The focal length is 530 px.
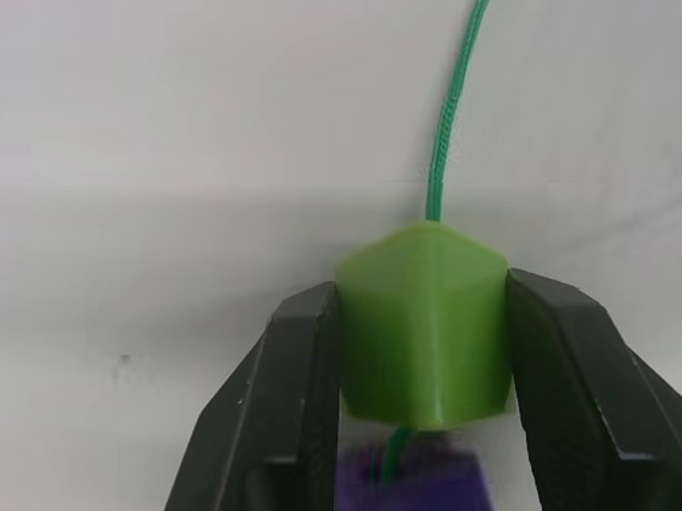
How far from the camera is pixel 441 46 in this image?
0.108 meters

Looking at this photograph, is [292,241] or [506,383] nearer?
[506,383]

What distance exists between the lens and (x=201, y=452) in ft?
0.208

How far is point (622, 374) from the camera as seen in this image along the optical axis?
0.063 metres

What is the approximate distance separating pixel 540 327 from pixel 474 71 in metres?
0.057

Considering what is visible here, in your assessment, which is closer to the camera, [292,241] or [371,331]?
[371,331]

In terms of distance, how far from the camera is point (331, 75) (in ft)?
0.369

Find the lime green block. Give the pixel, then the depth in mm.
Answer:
(425, 324), 81 mm

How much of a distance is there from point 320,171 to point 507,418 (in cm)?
6.2

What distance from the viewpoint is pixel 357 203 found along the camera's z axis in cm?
11.2

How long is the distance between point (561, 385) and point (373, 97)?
0.228ft

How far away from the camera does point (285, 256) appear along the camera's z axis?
0.115 meters

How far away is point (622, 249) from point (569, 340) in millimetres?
47

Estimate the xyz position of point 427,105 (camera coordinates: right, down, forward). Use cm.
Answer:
(1.8, -3.1, 10.8)

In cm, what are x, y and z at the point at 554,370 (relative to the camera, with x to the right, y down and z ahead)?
(2.9, 1.5, 6.9)

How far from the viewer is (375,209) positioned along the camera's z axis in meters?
0.111

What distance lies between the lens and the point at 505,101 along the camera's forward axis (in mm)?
106
